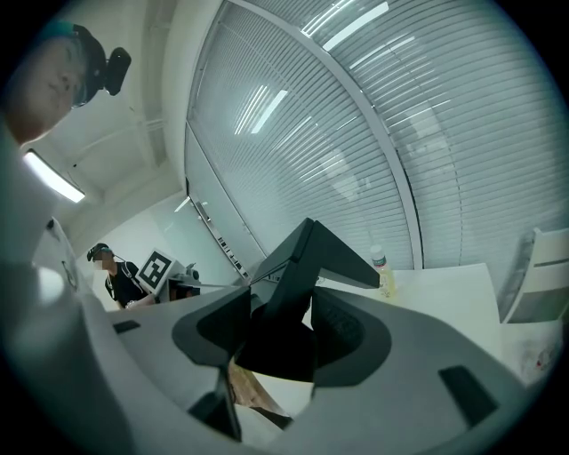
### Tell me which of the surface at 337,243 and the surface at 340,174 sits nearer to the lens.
The surface at 337,243 sits closer.

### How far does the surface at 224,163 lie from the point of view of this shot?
Around 913 mm.

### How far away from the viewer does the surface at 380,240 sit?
467 mm.

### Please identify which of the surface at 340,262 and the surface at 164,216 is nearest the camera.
The surface at 340,262 is nearer.

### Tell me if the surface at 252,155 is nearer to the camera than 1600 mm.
yes

